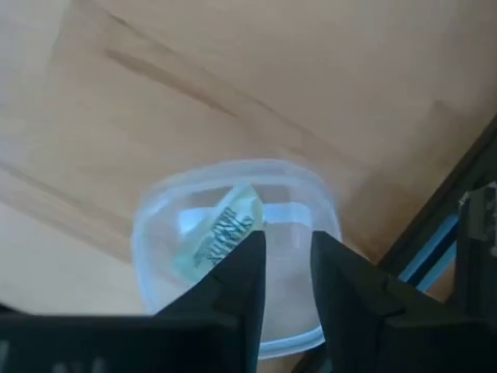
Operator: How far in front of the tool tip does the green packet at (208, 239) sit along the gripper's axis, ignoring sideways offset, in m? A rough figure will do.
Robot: 0.03
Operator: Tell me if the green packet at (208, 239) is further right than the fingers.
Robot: no
